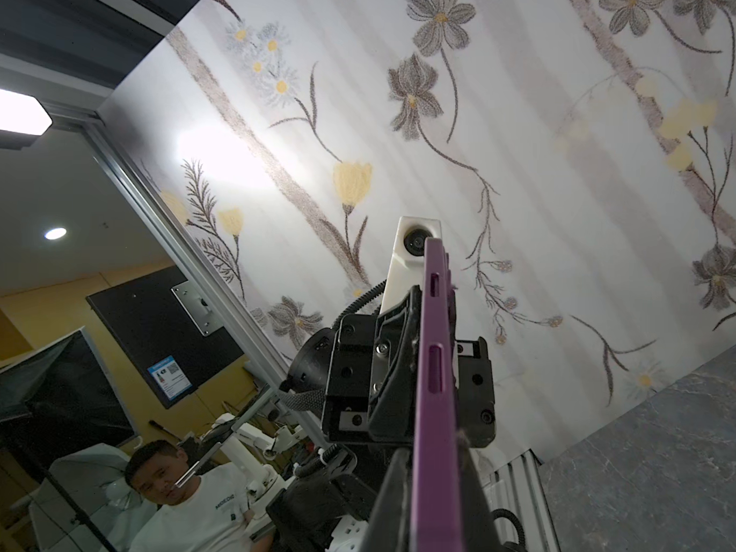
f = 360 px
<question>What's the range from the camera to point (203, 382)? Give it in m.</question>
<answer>Approx. 0.784 m.</answer>
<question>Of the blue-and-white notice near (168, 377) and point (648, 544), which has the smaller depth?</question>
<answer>Point (648, 544).</answer>
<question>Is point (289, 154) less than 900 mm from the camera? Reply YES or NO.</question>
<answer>YES.</answer>
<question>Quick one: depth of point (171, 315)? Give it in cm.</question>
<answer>Approx. 80.1 cm.</answer>
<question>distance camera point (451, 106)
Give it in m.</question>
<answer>Approx. 0.581 m.</answer>
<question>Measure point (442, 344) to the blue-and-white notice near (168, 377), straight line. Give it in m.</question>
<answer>Approx. 0.762 m.</answer>
